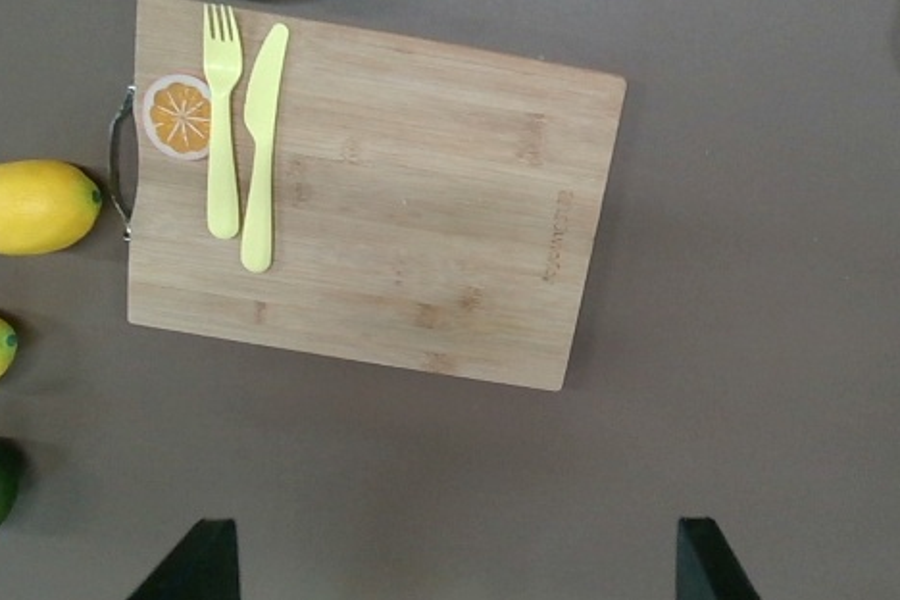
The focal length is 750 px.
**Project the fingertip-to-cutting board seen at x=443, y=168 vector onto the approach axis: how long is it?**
14.3 inches in the pointing direction.

